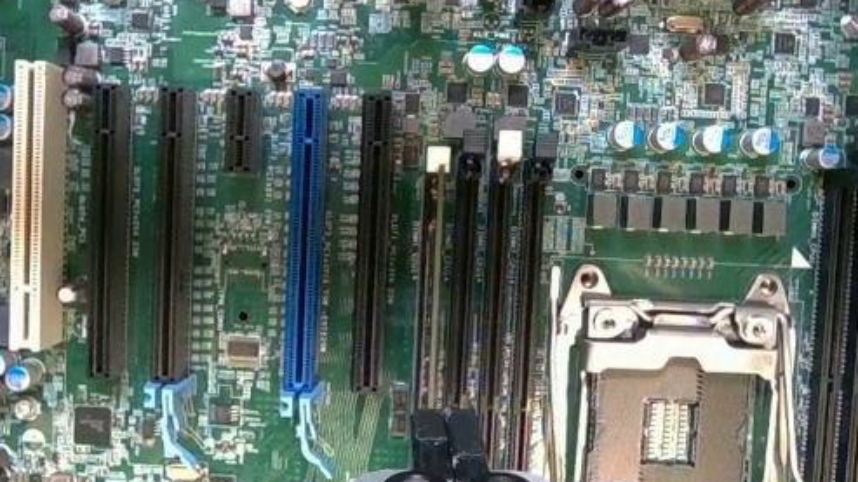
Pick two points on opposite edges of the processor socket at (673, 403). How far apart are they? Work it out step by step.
Actual size ≈ 6.7 cm
Edges: (578, 408), (790, 399)
Size in pixels = √((790 − 578)² + (408 − 399)²) = 212 px
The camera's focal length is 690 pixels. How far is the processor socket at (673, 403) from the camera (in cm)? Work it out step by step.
Depth = focal length × actual size ÷ size in pixels = 690 × 6.7 ÷ 212 = 21.8 cm
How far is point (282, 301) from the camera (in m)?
0.214
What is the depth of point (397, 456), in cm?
21.5
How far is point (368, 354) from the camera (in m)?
0.207
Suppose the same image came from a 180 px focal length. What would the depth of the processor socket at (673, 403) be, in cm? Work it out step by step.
Depth = focal length × actual size ÷ size in pixels = 180 × 6.7 ÷ 212 = 5.7 cm
